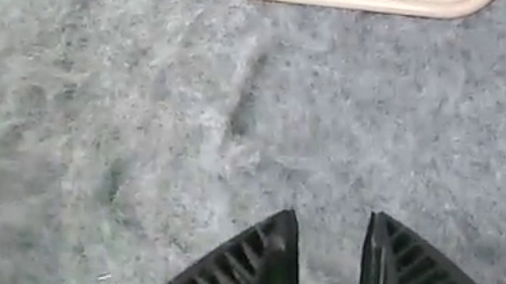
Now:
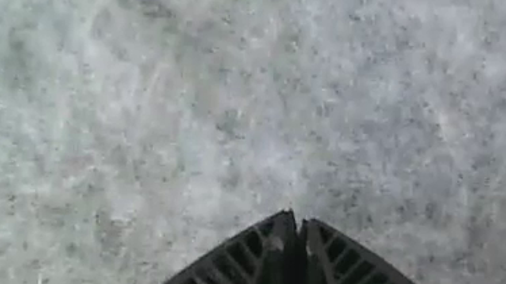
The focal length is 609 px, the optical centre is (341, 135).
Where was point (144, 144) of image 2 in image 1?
out of view
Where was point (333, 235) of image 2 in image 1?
on the gripper
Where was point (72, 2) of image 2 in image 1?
hidden
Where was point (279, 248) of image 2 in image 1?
on the gripper
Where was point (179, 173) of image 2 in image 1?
out of view
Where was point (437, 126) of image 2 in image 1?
out of view
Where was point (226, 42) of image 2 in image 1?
out of view
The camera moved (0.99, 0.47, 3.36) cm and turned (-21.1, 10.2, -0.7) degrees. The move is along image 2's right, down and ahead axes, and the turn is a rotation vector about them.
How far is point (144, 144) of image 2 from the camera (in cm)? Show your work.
In image 1: out of view, so can't triangulate
Estimated depth ≈ 14.0 cm
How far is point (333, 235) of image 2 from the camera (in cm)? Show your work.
In image 1: it moves with the camera, so can't triangulate
Estimated depth ≈ 11.9 cm
